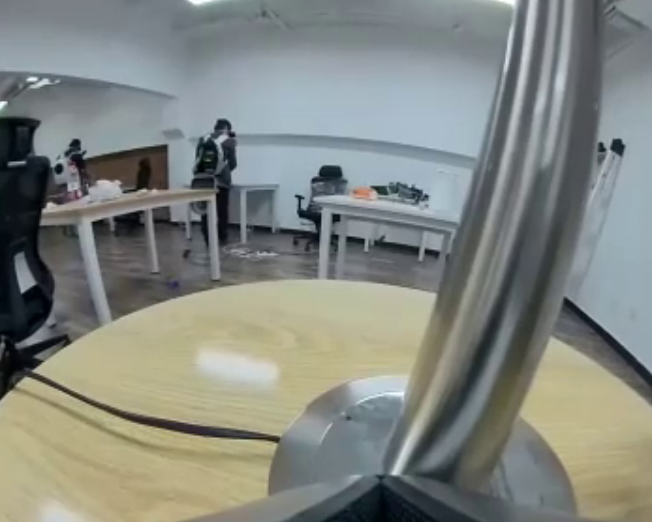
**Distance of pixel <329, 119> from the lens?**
Roughly 13 ft.

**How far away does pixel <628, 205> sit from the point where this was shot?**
Roughly 6 ft.

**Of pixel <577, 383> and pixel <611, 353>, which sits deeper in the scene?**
Pixel <611, 353>.

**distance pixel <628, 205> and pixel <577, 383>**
Roughly 10 ft.

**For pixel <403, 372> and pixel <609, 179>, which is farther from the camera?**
Pixel <609, 179>.

